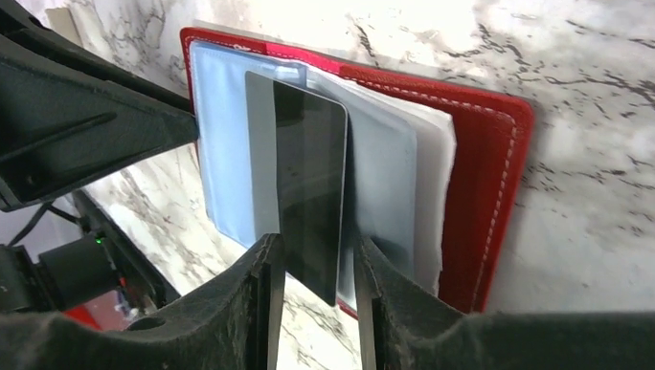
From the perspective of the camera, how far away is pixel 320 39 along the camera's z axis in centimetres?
14.2

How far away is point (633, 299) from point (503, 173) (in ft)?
0.14

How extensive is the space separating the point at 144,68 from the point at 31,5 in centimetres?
21.5

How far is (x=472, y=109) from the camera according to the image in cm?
10.8

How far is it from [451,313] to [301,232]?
0.10 meters

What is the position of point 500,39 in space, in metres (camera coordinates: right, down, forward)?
(0.042, -0.035, 0.100)

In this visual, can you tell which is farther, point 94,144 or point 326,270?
point 94,144

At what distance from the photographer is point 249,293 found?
93 mm

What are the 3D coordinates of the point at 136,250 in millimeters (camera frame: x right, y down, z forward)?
(-182, 62, 396)

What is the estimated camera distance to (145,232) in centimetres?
35.4

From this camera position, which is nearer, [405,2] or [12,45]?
[405,2]

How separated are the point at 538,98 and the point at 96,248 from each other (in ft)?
1.39

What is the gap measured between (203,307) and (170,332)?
0.02 metres

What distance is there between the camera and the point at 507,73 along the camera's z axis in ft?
0.34

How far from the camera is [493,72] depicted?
0.342 ft

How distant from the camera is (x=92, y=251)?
15.89 inches

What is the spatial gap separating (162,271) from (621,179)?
346 millimetres

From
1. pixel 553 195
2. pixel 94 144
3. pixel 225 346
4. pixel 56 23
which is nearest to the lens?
pixel 225 346

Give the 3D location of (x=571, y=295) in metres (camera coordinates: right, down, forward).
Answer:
(0.065, 0.030, 0.109)

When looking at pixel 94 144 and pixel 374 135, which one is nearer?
pixel 374 135

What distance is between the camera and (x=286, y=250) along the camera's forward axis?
0.18 m

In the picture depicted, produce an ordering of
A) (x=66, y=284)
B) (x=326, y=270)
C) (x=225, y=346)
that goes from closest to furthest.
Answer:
(x=225, y=346) < (x=326, y=270) < (x=66, y=284)

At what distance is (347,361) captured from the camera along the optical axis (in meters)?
0.20
